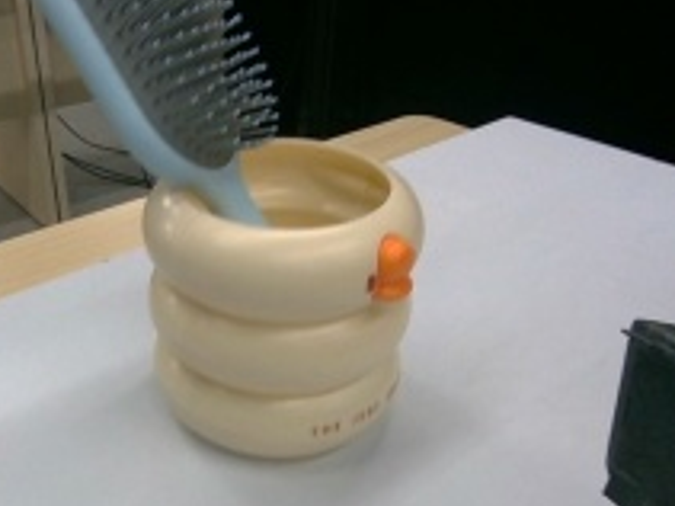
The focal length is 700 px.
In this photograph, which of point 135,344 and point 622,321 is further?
point 622,321

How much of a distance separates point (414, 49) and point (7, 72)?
896 mm

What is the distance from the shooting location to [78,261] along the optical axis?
1.411 ft

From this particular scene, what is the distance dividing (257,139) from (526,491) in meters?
0.169

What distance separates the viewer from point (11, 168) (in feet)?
5.981

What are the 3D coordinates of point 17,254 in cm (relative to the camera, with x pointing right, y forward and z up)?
(-21.0, 43.0, 0.0)

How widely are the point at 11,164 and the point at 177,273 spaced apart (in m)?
1.812

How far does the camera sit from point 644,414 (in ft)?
0.299

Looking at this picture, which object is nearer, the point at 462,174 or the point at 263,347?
the point at 263,347

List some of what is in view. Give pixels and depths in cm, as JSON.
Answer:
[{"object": "hairbrush", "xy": [155, 33], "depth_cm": 21.7}, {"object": "ringed cup", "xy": [283, 302], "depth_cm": 22.6}]

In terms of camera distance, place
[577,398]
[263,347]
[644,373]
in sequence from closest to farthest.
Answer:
[644,373] < [263,347] < [577,398]

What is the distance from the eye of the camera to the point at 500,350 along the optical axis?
35.3cm

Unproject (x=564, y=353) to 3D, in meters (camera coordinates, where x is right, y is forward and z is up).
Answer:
(0.108, 0.355, -0.049)

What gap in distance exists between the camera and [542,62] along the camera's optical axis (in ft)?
4.109

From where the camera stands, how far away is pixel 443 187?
518 millimetres

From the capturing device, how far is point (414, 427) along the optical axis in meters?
0.298

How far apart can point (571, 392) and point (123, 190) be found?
1.807 meters

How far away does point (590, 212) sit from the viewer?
19.58 inches
